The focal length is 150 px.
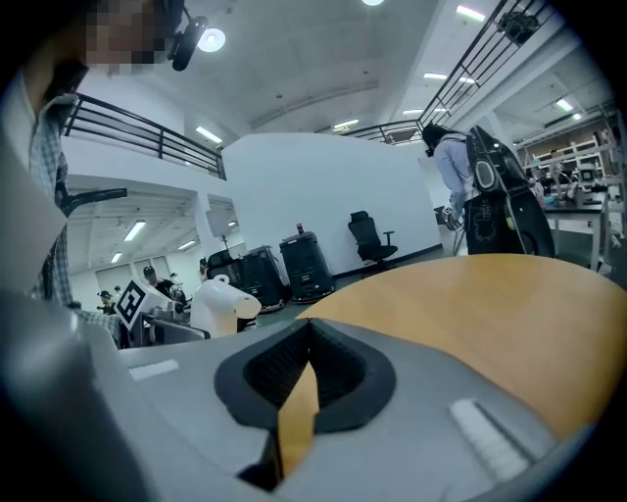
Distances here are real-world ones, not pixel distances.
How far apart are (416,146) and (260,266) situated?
16.015 feet

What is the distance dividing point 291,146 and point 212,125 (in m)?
3.443

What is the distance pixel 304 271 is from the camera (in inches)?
80.65

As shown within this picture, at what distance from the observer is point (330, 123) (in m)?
4.996

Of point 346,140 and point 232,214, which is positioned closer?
point 346,140

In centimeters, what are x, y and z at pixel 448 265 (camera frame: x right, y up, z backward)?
(51.2, -7.1, -44.7)

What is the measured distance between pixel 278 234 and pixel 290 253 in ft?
2.530

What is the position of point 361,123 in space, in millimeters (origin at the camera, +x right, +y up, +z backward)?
(1990, 5081, -4894)

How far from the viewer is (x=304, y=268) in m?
2.051

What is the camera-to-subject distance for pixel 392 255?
2.465m

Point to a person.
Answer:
(460,186)

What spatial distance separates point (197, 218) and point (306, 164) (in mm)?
2079

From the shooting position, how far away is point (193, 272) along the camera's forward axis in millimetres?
4909

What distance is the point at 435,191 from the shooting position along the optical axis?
404.2cm

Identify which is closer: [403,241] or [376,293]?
[376,293]

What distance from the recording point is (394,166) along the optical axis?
227.3 centimetres

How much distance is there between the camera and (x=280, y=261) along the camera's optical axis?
8.947 feet

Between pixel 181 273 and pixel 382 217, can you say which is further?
pixel 181 273
